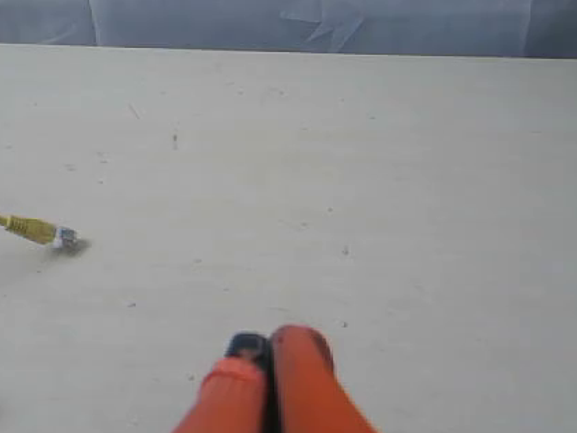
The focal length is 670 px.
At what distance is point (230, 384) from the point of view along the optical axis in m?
0.10

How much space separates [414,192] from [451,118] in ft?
0.40

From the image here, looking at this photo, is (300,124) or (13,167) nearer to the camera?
(13,167)

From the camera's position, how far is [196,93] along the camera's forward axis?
587 millimetres

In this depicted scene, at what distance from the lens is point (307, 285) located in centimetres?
39.2

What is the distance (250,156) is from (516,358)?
0.788 feet

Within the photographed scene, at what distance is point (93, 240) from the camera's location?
41.2 centimetres

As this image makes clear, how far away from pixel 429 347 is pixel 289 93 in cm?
30.3

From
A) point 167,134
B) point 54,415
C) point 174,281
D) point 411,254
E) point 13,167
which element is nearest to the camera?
point 54,415

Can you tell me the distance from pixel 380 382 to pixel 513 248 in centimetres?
14.5

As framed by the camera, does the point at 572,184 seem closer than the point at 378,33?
Yes

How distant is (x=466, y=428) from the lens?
12.56 inches

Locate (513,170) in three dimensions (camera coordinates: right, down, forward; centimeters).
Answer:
(16.5, -3.4, 50.2)

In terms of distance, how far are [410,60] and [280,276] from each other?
344 mm

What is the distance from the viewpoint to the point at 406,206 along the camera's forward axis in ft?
1.51

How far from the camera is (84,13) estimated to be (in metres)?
0.72

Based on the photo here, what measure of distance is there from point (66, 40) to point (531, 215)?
536 mm

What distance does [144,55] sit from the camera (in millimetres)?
647

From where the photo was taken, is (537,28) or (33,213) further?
(537,28)

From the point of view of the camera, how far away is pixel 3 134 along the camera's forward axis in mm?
516

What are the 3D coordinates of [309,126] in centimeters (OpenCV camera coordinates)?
(1.7, -7.3, 54.7)

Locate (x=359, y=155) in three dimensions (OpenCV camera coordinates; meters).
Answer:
(0.054, -0.046, 0.512)

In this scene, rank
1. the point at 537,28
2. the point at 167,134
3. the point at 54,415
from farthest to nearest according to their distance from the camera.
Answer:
the point at 537,28
the point at 167,134
the point at 54,415
